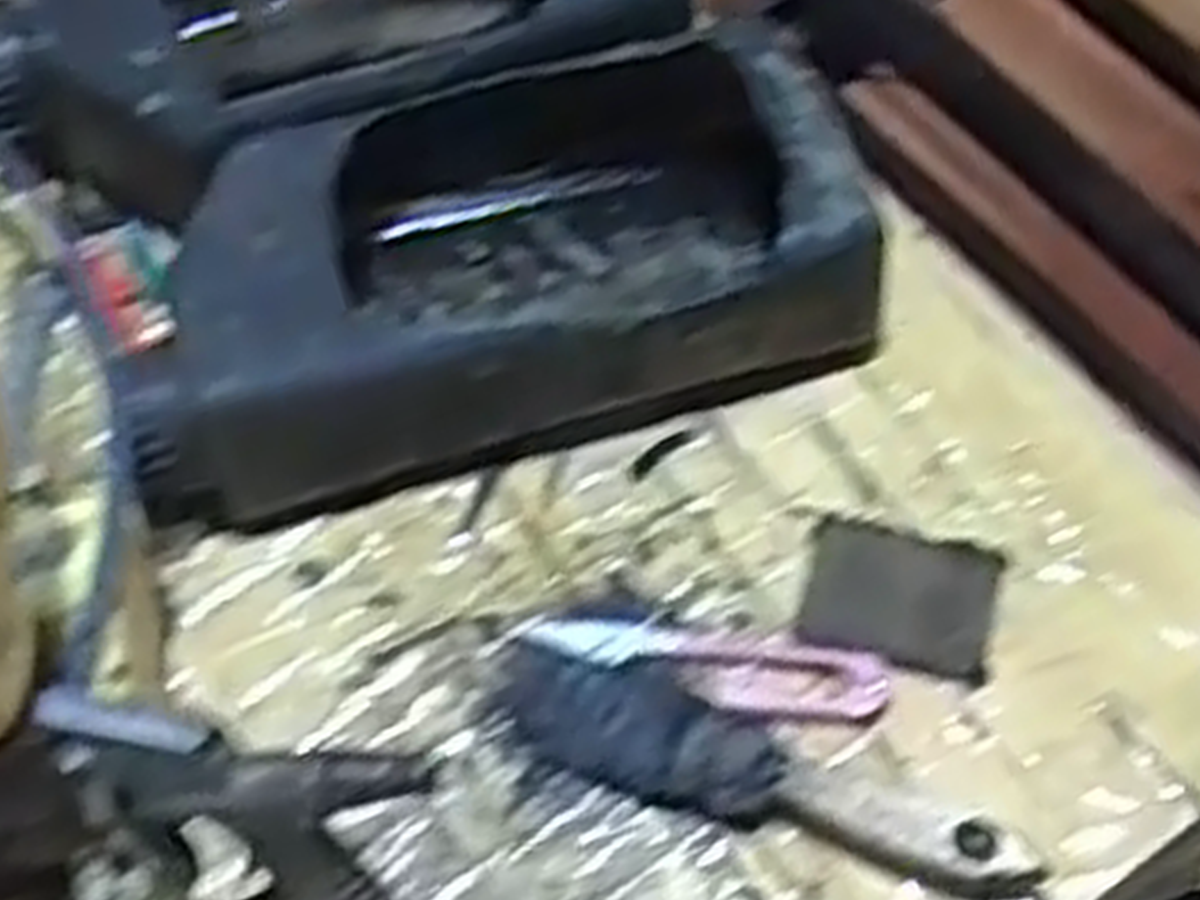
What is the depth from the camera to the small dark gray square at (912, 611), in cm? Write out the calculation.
Opposite edges: (805, 580), (995, 619)
True size parallel to the image plane: about 5.4 cm
Size in the image = sqrt((995 - 805)^2 + (619 - 580)^2) = 194 px
Focal length: about 1790 px
Depth = focal length * true size / size in the image = 1790 * 5.4 / 194 = 49.8 cm
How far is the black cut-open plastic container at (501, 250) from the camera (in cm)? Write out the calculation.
Opposite edges: (121, 370), (861, 168)
True size parallel to the image plane: about 23.3 cm
Size in the image = sqrt((861 - 121)^2 + (370 - 168)^2) = 767 px
Depth = focal length * true size / size in the image = 1790 * 23.3 / 767 = 54.4 cm
